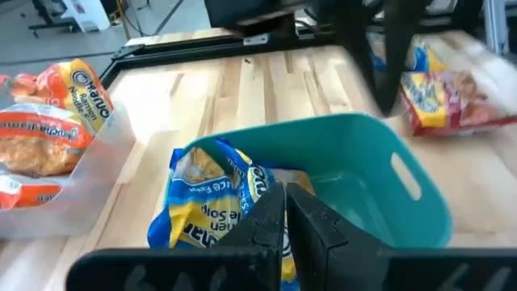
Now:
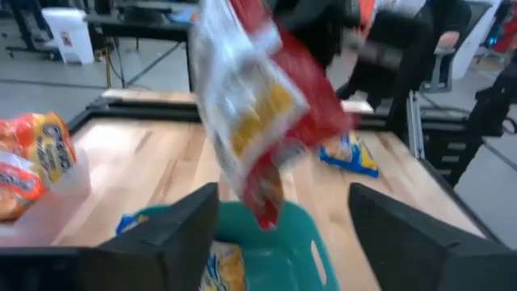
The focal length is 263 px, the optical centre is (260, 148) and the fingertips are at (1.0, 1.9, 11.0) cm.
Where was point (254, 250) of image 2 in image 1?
[321, 176]
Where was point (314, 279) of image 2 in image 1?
[400, 196]
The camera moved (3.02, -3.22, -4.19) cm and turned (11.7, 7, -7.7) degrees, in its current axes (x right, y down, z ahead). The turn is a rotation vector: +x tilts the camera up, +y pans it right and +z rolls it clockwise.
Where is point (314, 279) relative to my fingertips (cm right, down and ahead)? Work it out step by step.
Match in image 1: (400, 196)
Lens distortion: small
With the camera's turn undone = (400, 196) rotated by (-11.7, -7, 7.7) degrees = (358, 267)
Shift in x = 358 - 314 = 44 px
Pixels from centre = 358 - 260 = 98 px
Depth = (focal length * move right - pixels from centre * move ahead) / shift = (263 * 3.02 - 98 * (-4.19)) / 44 = (794.26 - (-410.62)) / 44 = 1204.88 / 44 = 27.4 cm
Right of the camera ≈ 5.6 cm
Down from the camera ≈ 13.9 cm
Offset = (right, down, depth) - fingertips = (5.6, 13.9, 27.4) - (1.0, 1.9, 11.0) = (4.6, 12.0, 16.4) cm
Would closing now pinch that exact spot? no
